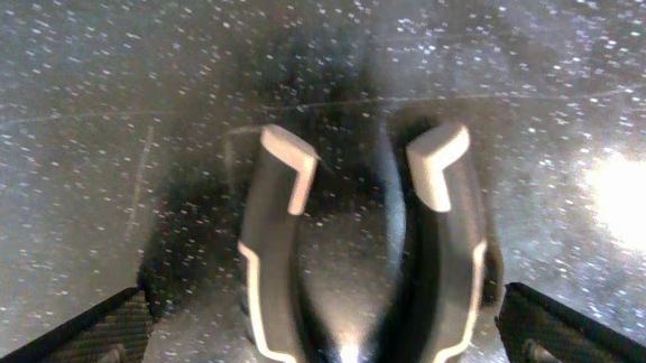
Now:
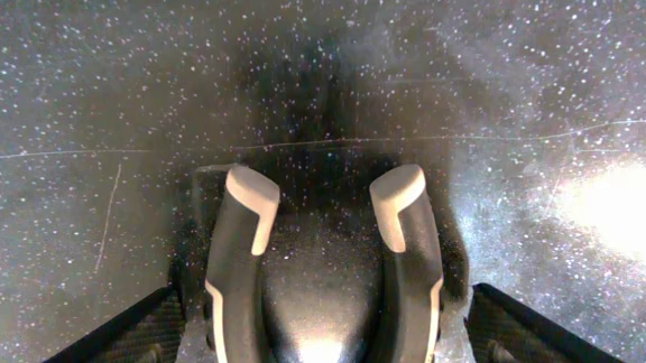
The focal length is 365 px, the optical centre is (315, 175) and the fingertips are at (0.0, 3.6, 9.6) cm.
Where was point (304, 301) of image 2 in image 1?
[338, 270]
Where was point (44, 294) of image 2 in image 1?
[75, 261]
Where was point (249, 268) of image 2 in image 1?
[286, 228]
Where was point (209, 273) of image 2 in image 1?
[244, 236]
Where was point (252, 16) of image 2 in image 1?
out of view
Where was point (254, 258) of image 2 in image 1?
[291, 218]
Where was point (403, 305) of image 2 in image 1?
[443, 267]
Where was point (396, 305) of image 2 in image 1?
[436, 268]
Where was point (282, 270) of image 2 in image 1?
[315, 237]
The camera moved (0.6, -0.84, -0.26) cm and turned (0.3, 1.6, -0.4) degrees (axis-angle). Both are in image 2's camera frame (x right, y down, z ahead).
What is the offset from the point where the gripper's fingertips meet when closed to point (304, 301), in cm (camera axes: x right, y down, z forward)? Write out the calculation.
Match in image 1: (338, 270)
Lens distortion: small
With the camera's turn undone = (338, 270) rotated by (-0.3, -1.6, 0.4) degrees = (327, 272)
Parallax in y = 272 - 301 = -29 px
Pixels from centre = 272 - 175 = 97 px
Depth = (focal length × move down - pixels from centre × move ahead) / parallax = (365 × (-0.84) - 97 × (-0.26)) / (-29) = (-306.6 - (-25.22)) / (-29) = -281.38 / (-29) = 9.7 cm
Right of the camera = (x - centre x) × depth / focal length = (304 - 315) × 9.7 / 365 = -0.3 cm
Down from the camera = (y - centre y) × depth / focal length = (301 - 175) × 9.7 / 365 = 3.3 cm
From the fingertips = (right, down, depth) - fingertips = (-0.3, 3.3, 9.7) - (0.0, 3.6, 9.6) = (-0.3, -0.3, 0.1) cm
Between the fingers? yes
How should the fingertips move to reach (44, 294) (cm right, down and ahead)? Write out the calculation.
Match in image 1: (75, 261)
Lens distortion: small
With the camera's turn undone = (75, 261) rotated by (-0.3, -1.6, 0.4) degrees = (59, 263)
Parallax in y = 263 - 294 = -31 px
Pixels from centre = 263 - 175 = 88 px
Depth = (focal length × move down - pixels from centre × move ahead) / parallax = (365 × (-0.84) - 88 × (-0.26)) / (-31) = (-306.6 - (-22.88)) / (-31) = -283.72 / (-31) = 9.2 cm
Right of the camera = (x - centre x) × depth / focal length = (44 - 315) × 9.2 / 365 = -6.8 cm
Down from the camera = (y - centre y) × depth / focal length = (294 - 175) × 9.2 / 365 = 3.0 cm
From the fingertips = (right, down, depth) - fingertips = (-6.8, 3.0, 9.2) - (0.0, 3.6, 9.6) = (-6.8, -0.6, -0.4) cm
Between the fingers? no
